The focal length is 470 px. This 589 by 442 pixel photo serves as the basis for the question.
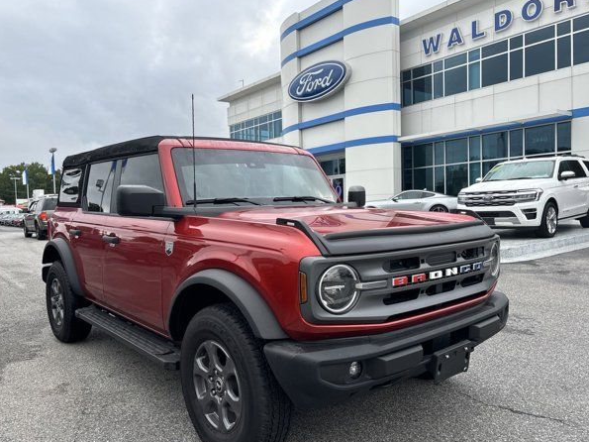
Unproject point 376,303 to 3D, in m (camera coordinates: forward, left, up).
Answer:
(2.32, -0.40, -0.41)

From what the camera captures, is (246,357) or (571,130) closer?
(246,357)

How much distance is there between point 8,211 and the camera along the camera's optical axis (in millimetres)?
49986

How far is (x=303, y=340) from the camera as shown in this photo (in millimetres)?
2264

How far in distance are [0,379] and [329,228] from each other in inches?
127

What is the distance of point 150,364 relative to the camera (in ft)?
13.6

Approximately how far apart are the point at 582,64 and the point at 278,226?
68.5 ft

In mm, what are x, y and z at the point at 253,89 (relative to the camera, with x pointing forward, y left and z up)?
(38222, 3252, 10508)

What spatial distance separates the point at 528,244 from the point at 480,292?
8.01 metres

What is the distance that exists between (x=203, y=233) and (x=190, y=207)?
0.42 m

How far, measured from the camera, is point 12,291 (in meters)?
7.87

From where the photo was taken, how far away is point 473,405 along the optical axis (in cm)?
321

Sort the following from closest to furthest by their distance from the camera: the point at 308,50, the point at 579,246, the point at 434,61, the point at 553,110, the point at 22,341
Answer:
the point at 22,341 < the point at 579,246 < the point at 553,110 < the point at 434,61 < the point at 308,50

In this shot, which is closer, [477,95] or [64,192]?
[64,192]

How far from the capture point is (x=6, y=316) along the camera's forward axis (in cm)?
609

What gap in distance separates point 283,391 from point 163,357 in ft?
3.26

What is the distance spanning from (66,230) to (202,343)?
8.82ft

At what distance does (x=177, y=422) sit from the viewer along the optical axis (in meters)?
3.05

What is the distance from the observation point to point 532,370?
3.84 m

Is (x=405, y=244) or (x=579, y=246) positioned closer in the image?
(x=405, y=244)

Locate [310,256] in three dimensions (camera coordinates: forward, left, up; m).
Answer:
(2.20, -0.07, -0.16)

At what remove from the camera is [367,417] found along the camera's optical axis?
3.04m

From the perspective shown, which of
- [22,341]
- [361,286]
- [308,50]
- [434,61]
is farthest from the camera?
[308,50]
